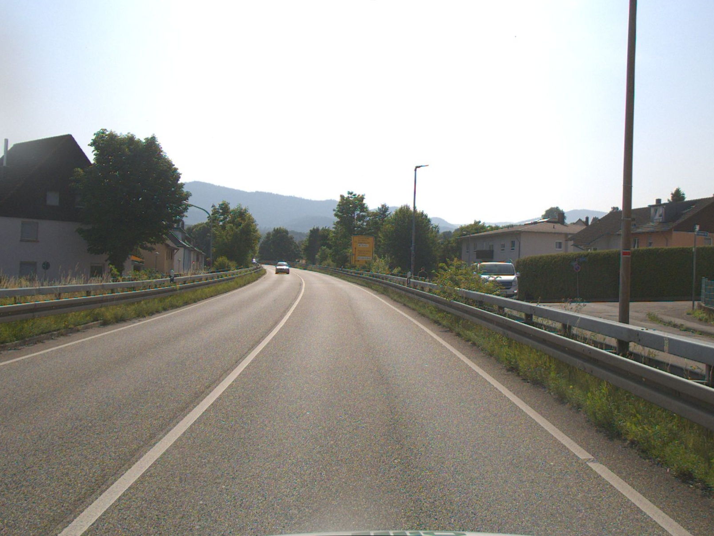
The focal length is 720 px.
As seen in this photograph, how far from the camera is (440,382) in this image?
9325mm

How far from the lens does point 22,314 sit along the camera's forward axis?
44.6 ft

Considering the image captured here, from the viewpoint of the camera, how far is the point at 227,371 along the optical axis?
1011cm

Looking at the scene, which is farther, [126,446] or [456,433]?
[456,433]

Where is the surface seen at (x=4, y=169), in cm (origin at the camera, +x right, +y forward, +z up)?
(-2872, 5928, 760)

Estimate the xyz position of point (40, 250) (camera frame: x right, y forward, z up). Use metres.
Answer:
(-24.86, 57.15, 1.29)

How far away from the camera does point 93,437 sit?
20.9 feet

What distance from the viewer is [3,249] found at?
180 ft

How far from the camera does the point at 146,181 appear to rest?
5660cm

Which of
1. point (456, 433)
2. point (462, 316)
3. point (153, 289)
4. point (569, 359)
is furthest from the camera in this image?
point (153, 289)

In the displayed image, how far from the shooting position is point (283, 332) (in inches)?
625

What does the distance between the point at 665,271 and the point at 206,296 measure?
87.4 ft

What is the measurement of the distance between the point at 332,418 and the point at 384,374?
284cm

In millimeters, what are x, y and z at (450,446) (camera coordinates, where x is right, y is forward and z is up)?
(797, 6098, -1439)

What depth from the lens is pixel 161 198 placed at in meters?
57.0

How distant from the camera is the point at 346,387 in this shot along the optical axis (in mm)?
9073

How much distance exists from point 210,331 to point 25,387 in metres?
7.51

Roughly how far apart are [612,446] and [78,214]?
184ft

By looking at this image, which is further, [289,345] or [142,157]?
[142,157]

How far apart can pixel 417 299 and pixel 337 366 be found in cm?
1412

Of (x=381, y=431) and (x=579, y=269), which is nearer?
(x=381, y=431)

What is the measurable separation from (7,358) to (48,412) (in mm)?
5019

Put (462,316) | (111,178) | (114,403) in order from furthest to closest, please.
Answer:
(111,178)
(462,316)
(114,403)
